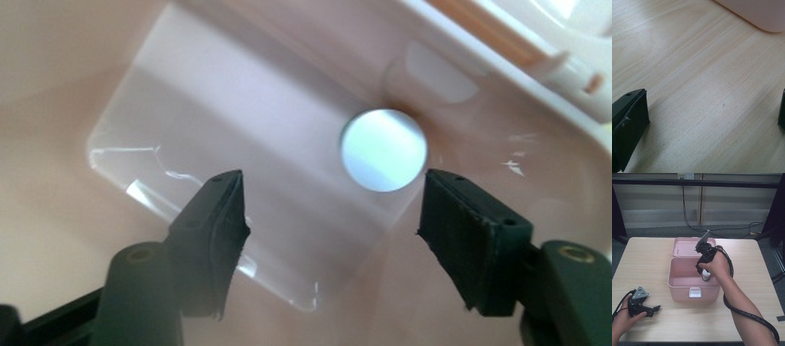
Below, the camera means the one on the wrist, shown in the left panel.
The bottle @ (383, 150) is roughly 4 centimeters across.
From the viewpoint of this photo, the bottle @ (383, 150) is 15 centimeters away.
